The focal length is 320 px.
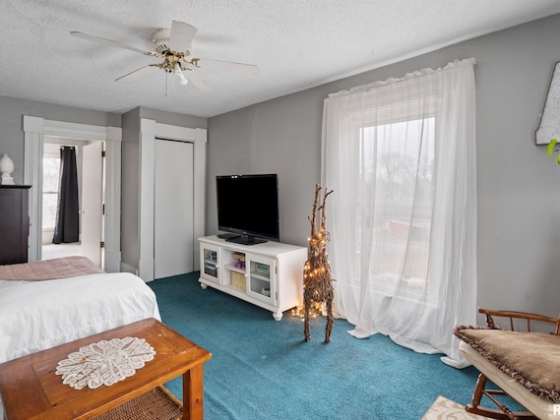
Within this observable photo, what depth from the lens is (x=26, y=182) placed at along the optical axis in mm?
3918

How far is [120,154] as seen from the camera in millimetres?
4662

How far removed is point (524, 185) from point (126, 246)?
184 inches

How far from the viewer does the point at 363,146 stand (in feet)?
9.45

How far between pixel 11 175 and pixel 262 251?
3167 mm

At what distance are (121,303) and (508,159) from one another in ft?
9.02

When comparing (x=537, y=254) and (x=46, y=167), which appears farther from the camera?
(x=46, y=167)

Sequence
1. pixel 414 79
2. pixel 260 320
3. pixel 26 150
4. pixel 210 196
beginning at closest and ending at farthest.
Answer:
pixel 414 79 → pixel 260 320 → pixel 26 150 → pixel 210 196

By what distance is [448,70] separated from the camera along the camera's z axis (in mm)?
2353

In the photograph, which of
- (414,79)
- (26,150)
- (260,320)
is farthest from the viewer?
(26,150)

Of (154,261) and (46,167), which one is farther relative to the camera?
(46,167)

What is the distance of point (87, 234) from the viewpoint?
16.6ft

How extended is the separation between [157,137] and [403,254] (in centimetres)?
358

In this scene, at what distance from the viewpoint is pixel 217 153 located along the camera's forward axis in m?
4.74

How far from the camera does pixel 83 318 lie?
1.90 meters

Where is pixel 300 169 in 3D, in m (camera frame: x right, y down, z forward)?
(0.23, -0.45, 3.54)

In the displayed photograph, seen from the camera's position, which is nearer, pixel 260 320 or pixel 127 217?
pixel 260 320

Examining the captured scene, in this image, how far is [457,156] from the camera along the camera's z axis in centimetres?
231

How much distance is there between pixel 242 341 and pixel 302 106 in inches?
97.5

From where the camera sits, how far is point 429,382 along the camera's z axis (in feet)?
6.86

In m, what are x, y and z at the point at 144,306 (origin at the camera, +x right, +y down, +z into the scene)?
(-0.92, 0.65, 2.14)

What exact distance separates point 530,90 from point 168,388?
3067 mm

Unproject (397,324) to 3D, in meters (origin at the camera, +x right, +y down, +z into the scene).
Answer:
(1.01, 0.98, 2.70)
